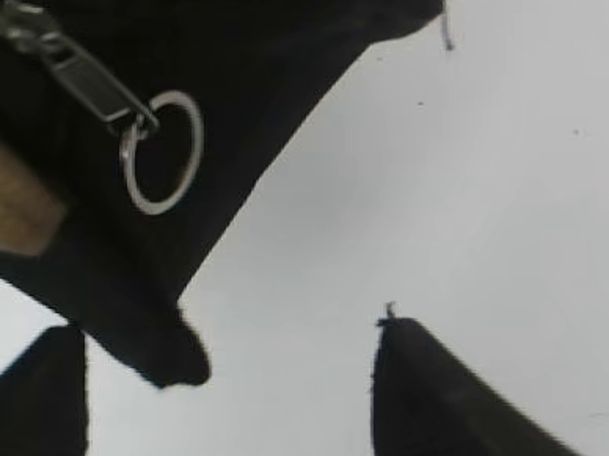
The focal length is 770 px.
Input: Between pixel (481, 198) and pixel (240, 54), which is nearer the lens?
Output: Pixel (240, 54) is nearer the lens.
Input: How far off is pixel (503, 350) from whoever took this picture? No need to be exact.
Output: Roughly 35cm.
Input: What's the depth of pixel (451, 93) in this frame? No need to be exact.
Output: 33cm or so.
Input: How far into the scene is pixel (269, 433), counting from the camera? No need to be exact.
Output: About 34cm.
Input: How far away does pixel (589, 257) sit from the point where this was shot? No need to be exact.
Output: I'd say 35cm.
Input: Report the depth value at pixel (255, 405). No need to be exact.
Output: Roughly 34cm.
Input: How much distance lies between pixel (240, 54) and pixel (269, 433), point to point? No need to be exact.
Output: Roughly 17cm in a straight line.
